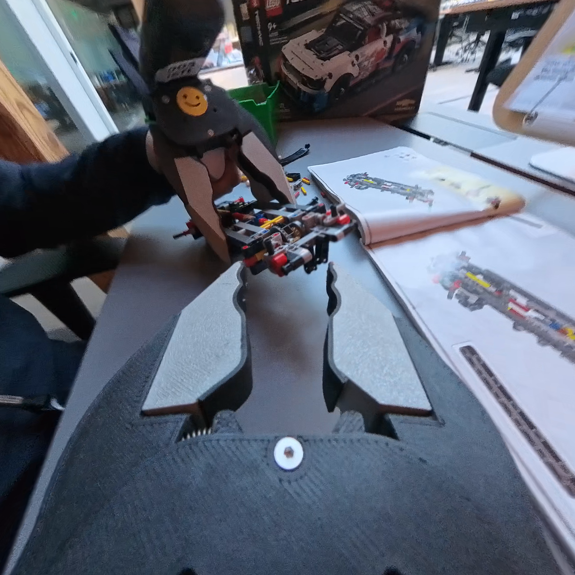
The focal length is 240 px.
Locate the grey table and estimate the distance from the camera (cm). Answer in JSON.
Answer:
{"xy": [155, 280], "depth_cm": 30.3}

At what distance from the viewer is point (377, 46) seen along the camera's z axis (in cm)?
55.2

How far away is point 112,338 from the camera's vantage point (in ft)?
0.811

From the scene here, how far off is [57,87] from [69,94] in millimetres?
122

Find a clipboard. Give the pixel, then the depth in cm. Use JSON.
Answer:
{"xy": [535, 78], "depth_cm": 29.5}

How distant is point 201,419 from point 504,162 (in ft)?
1.737

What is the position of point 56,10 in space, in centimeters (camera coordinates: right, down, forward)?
(-346.0, -414.6, 361.2)

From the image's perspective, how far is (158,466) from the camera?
0.048 meters

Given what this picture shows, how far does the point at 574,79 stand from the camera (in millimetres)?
266

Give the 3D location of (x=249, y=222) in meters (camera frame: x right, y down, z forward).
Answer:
(-0.038, -0.065, 0.243)

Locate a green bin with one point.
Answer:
(258, 99)

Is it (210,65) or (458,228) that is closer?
(458,228)

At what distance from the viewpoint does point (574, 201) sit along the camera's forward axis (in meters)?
0.287

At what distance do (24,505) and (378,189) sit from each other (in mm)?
485

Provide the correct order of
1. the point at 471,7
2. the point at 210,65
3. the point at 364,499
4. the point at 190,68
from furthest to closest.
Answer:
the point at 210,65, the point at 471,7, the point at 190,68, the point at 364,499

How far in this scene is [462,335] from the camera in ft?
0.626

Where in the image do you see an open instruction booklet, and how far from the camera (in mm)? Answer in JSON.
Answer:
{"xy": [404, 193], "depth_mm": 324}

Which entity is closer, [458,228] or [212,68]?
[458,228]

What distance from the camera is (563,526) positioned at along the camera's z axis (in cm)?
11.7

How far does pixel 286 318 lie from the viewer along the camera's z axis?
9.15 inches

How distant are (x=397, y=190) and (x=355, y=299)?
0.297m

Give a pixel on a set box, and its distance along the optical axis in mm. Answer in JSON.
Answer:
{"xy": [342, 62], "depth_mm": 590}
